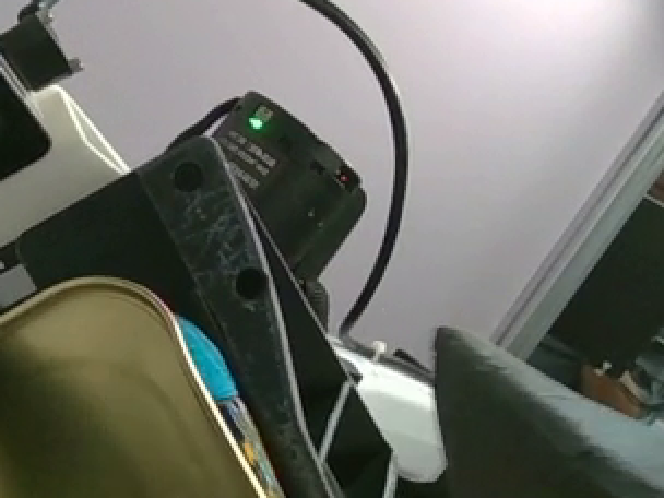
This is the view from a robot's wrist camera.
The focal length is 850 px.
Report the depth difference of the spot at column 503, row 101 with respect to the spot at column 112, row 446. (in millimeters)
Answer:
Looks like 691 millimeters.
i need the depth for the spot at column 361, row 258
(in millimeters)
Answer:
Maybe 840 millimeters.
Any idea how far the spot at column 461, row 352 is from the spot at column 361, row 258, in millimeters?
Answer:
About 701 millimeters apart.
Range to the spot at column 540, row 298, in millimeters?
Answer:
Somewhere near 892 millimeters.
need distance the spot at column 167, row 470 to the spot at column 619, row 138
(in millimeters)
Answer:
Close to 813 millimeters.
farther from camera: the spot at column 619, row 138 or the spot at column 461, row 352?
Answer:
Looks like the spot at column 619, row 138.
What distance separates the spot at column 167, row 470 from the camera, in millimeters?
Answer:
The camera is 139 millimeters from the spot at column 167, row 470.
What's the spatial distance between the spot at column 112, row 446 and the spot at column 503, row 101, in millimeters?
Answer:
738 millimeters or so.
